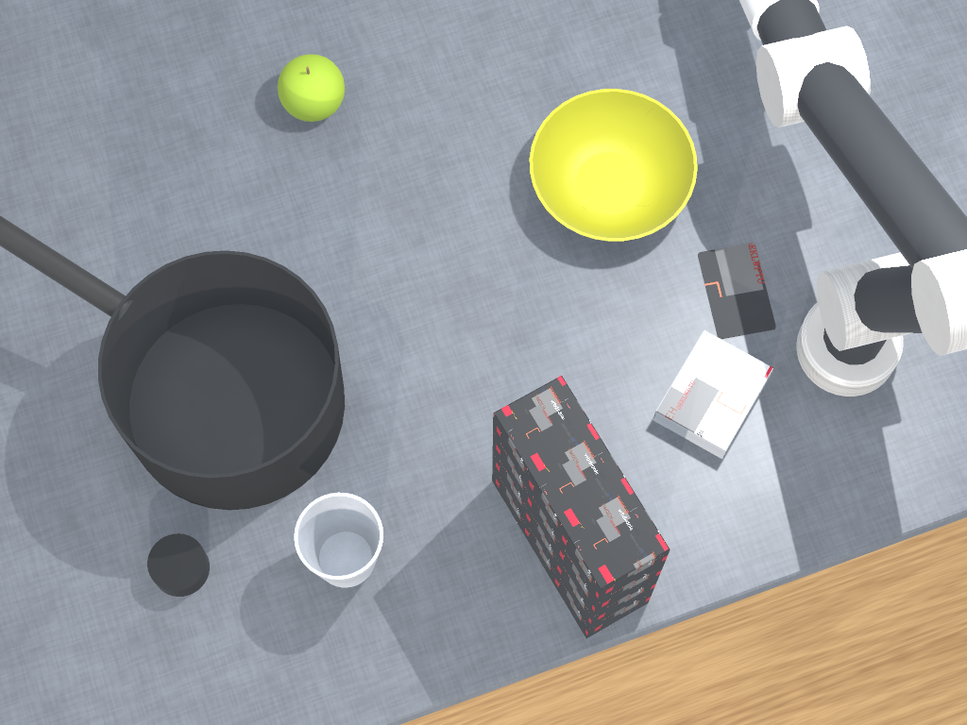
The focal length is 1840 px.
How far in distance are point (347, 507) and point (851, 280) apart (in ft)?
1.50

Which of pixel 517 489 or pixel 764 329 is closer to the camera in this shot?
pixel 517 489

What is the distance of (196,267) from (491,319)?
27.0 cm

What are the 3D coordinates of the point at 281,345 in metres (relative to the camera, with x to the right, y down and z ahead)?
(-0.181, -0.015, 1.647)

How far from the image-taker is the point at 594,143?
171.1 cm

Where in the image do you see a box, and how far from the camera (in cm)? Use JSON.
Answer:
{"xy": [575, 507], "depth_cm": 139.8}

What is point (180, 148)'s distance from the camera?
1.72 m

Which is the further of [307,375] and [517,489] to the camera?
[307,375]

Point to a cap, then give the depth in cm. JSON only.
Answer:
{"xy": [178, 564], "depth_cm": 156.1}

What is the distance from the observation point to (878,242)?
1685mm

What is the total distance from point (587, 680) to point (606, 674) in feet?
0.09

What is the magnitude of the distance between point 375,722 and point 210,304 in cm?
40.2

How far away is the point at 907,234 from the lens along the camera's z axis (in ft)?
4.36

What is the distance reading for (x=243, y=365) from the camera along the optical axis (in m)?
1.64

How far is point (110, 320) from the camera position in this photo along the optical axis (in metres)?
1.54

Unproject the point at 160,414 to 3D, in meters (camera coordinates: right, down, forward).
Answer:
(-0.286, 0.046, 1.626)

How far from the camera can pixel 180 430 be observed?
1.62m

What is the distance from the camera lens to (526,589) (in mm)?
1579
